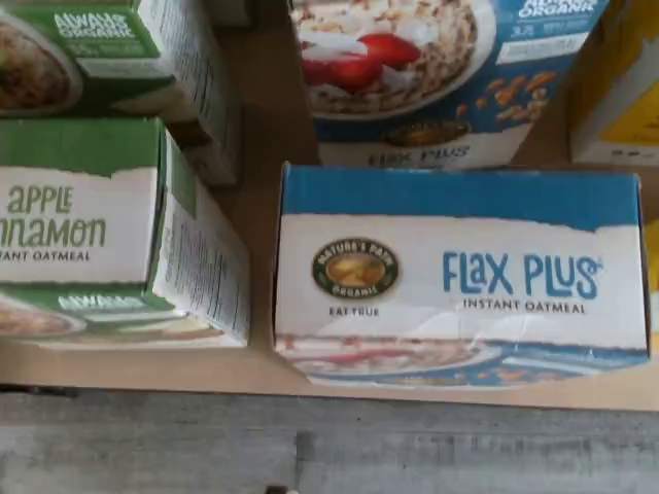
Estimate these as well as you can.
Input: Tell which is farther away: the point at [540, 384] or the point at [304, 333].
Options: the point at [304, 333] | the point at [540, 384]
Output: the point at [540, 384]
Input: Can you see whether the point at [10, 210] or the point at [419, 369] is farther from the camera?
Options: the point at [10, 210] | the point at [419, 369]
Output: the point at [419, 369]
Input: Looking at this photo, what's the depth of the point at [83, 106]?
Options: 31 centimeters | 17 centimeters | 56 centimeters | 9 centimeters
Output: 31 centimeters
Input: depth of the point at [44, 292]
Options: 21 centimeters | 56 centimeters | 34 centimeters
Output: 21 centimeters
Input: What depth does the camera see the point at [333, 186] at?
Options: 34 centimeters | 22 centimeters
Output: 22 centimeters
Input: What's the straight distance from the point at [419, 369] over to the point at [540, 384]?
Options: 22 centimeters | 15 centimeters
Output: 15 centimeters
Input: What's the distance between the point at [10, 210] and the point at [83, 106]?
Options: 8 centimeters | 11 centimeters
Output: 11 centimeters
